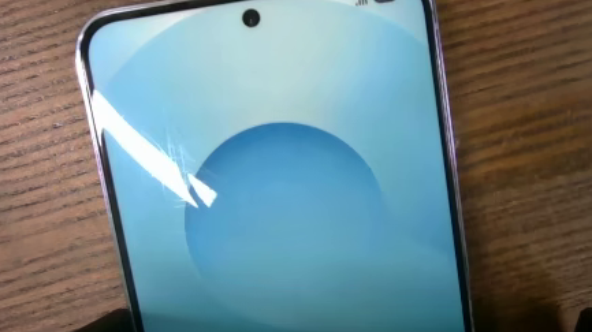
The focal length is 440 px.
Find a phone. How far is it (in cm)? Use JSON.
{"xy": [267, 92], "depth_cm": 8.9}
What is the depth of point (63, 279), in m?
0.10
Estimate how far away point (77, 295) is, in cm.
9.8
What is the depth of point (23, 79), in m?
0.09
